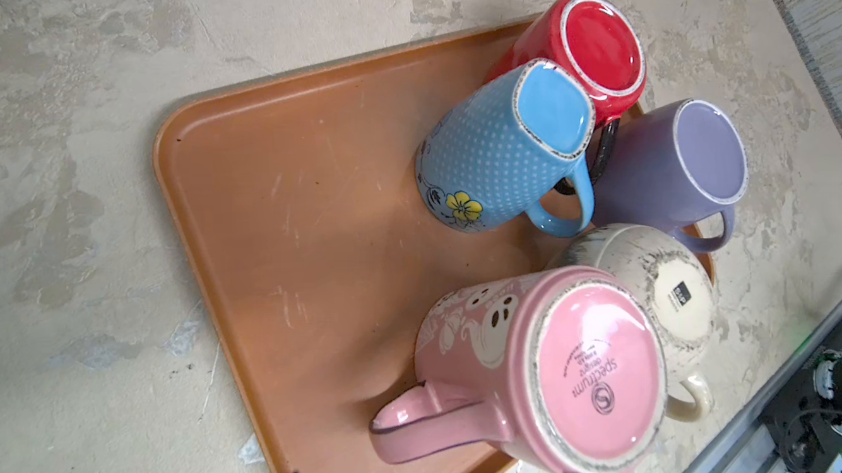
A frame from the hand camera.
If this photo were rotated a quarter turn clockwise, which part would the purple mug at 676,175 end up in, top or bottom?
Bottom
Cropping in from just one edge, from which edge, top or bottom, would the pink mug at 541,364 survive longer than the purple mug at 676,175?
Top
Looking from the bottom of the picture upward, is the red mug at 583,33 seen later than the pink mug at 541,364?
Yes
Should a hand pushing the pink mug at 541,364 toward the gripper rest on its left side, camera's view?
No
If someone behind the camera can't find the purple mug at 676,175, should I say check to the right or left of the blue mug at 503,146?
Right
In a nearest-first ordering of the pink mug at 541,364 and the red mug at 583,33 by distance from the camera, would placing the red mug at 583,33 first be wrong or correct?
Wrong
